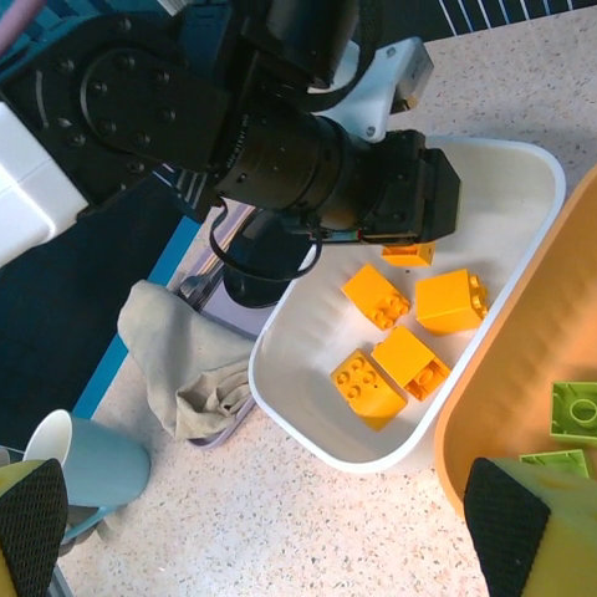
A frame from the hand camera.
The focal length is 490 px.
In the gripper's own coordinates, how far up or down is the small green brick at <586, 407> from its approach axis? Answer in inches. down 3.8 inches
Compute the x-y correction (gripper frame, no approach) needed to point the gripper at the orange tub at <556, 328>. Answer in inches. right 7.2 inches, then down 2.9 inches
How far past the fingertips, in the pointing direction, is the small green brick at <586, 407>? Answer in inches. 5.7 inches
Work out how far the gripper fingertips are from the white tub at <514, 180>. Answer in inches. 13.1 inches
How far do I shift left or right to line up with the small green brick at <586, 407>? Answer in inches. right 7.0 inches
